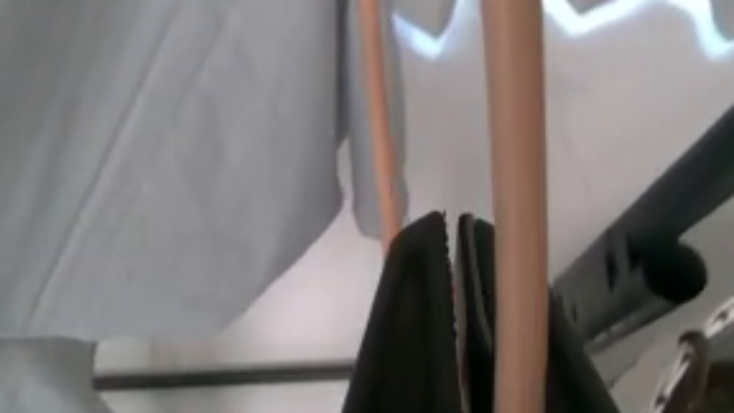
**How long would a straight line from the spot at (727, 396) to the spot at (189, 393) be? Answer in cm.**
About 62.5 cm, straight-line.

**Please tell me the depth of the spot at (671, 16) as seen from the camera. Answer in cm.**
About 117.9 cm.

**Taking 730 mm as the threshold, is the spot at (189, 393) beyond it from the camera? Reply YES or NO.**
YES

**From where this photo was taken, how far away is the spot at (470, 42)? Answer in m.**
1.148 m.

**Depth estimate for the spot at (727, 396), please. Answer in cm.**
It's 91.0 cm away.

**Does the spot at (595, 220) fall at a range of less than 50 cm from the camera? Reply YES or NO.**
NO

